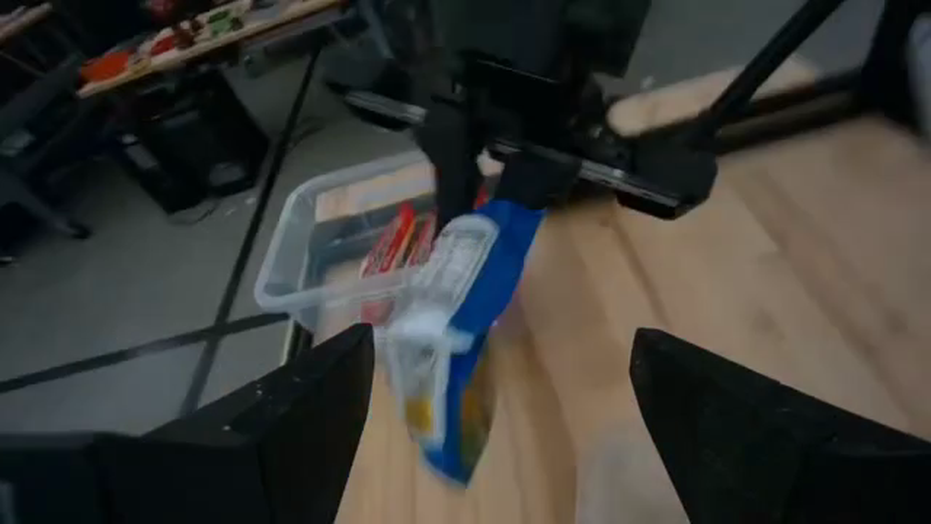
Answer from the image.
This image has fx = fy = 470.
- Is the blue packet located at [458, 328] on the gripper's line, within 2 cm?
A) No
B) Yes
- A) No
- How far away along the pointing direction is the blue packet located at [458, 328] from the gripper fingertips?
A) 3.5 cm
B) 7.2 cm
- B) 7.2 cm
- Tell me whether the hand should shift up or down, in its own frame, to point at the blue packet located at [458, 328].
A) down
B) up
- A) down
